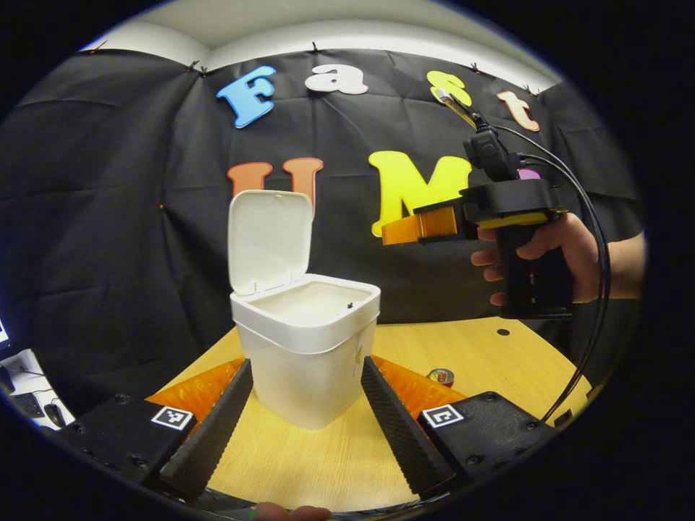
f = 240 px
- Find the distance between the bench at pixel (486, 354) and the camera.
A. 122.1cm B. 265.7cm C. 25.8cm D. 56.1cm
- D. 56.1cm
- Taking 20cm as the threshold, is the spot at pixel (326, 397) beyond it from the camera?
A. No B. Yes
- B. Yes
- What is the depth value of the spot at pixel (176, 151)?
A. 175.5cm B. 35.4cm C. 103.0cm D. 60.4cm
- D. 60.4cm
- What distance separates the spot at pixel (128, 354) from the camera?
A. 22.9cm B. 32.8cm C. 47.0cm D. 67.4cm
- C. 47.0cm
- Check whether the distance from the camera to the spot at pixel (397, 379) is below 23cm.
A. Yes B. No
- A. Yes
